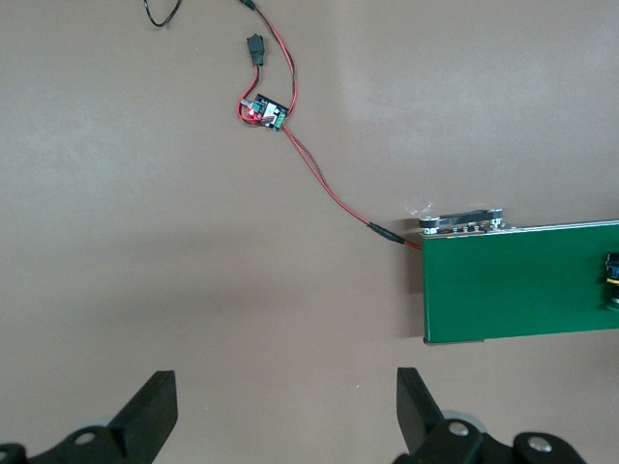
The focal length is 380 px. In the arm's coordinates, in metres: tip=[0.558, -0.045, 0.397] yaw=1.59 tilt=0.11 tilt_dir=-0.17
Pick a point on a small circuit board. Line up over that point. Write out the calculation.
Small circuit board: at (266, 110)
Spot straight below the gripper: (311, 225)
Offset right in the picture ≈ -0.059 m
Offset up in the picture ≈ 0.166 m
Picture right, in the arm's axes = (cos(yaw), sin(yaw)) = (cos(1.59), sin(1.59)) = (-0.019, 1.000)
Picture up, in the arm's axes = (-sin(yaw), cos(yaw)) = (-1.000, -0.019)
Move = offset right × picture right + offset up × picture up = -0.059 × (-0.019, 1.000) + 0.166 × (-1.000, -0.019) = (-0.165, -0.062) m
Target = tip + move = (0.558, -0.045) + (-0.165, -0.062) = (0.393, -0.107) m
Distance to move = √((-0.165)² + (-0.062)²) = 0.176 m
Lined up before the move (within 0.02 m)? 0.176 ≥ 0.02, so no
